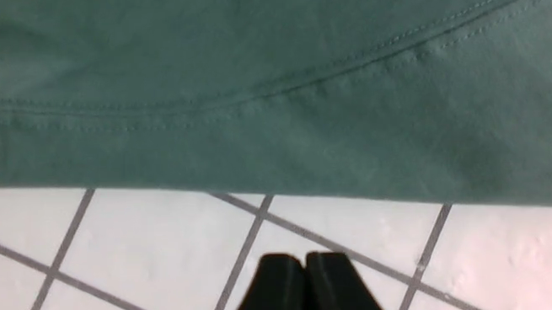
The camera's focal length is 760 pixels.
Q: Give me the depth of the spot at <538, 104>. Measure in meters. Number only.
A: 0.219
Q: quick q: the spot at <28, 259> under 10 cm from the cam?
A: No.
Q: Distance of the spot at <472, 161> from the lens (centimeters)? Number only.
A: 22.1
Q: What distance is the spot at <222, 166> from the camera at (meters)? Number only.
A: 0.223
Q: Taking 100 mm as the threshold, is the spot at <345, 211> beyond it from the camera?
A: Yes.
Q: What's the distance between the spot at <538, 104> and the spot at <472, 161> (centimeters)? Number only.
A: 2.5
